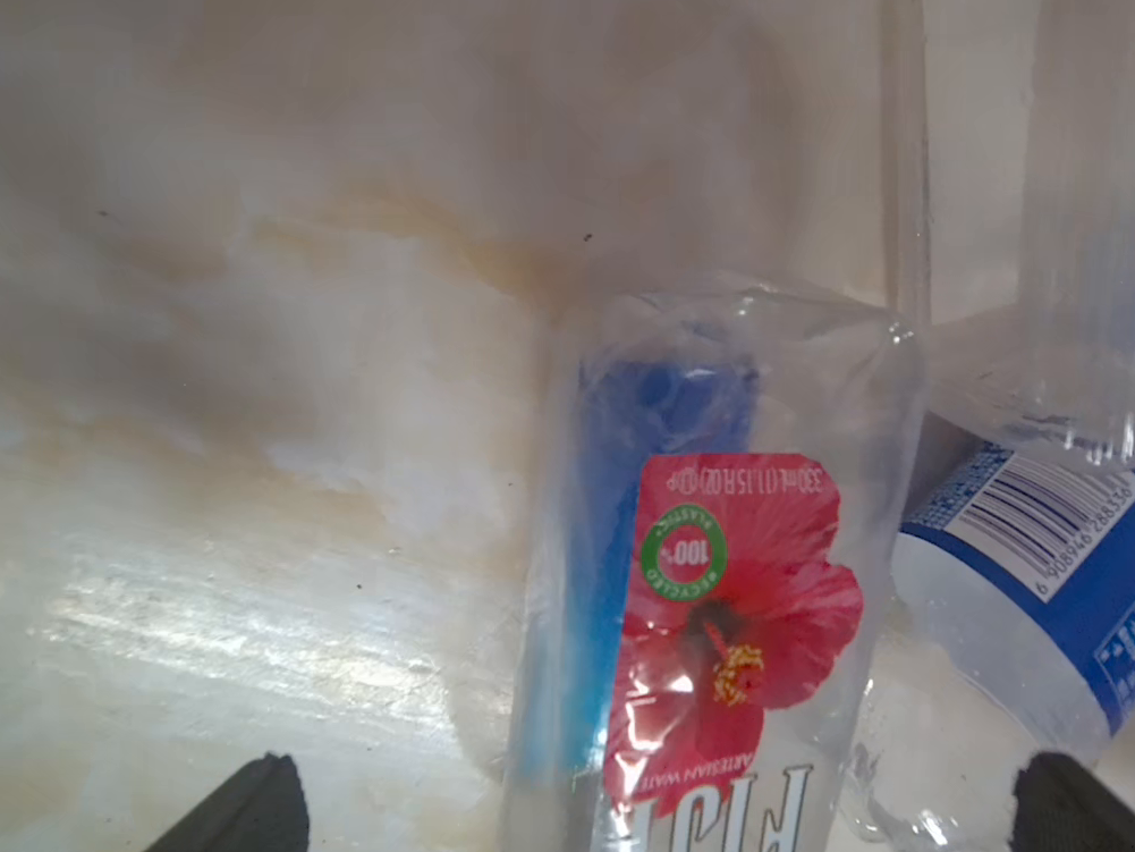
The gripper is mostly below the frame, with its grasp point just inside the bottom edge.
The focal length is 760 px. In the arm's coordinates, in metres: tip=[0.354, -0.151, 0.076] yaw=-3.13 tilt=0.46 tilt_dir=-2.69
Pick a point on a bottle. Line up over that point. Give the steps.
Bottle: pixel (1066, 567)
Going straight down, the gripper lands at: (598, 724)
Offset right in the image ≈ 0.100 m
Offset up in the image ≈ -0.001 m
Image right, in the arm's axes = (cos(yaw), sin(yaw)) = (cos(-3.13), sin(-3.13)) = (-1.000, -0.012)
Image up, in the arm's axes = (-sin(yaw), cos(yaw)) = (0.012, -1.000)
Move = offset right × image right + offset up × image up = 0.100 × (-1.000, -0.012) + (-0.001) × (0.012, -1.000) = (-0.100, 0.000) m
Target = tip + move = (0.354, -0.151) + (-0.100, 0.000) = (0.254, -0.151) m
Distance to move = √((-0.100)² + 0.000²) = 0.100 m
Already lined up (within 0.02 m)? 0.100 ≥ 0.02, so no
